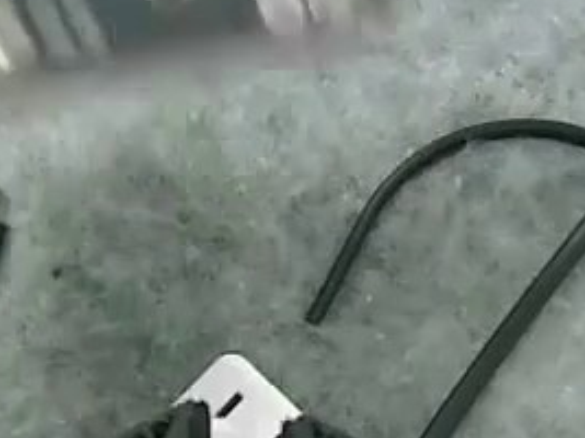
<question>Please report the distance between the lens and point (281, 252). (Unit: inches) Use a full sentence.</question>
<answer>In this image, the depth of point (281, 252) is roughly 8.9 in.</answer>
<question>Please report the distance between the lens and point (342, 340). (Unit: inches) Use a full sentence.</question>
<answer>In this image, the depth of point (342, 340) is roughly 8.7 in.</answer>
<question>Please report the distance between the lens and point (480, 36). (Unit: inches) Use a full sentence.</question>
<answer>In this image, the depth of point (480, 36) is roughly 9.8 in.</answer>
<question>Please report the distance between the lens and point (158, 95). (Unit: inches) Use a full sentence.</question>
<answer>In this image, the depth of point (158, 95) is roughly 9.5 in.</answer>
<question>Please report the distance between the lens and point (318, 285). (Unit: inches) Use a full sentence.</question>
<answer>In this image, the depth of point (318, 285) is roughly 8.9 in.</answer>
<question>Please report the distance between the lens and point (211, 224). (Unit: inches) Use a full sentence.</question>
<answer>In this image, the depth of point (211, 224) is roughly 9.0 in.</answer>
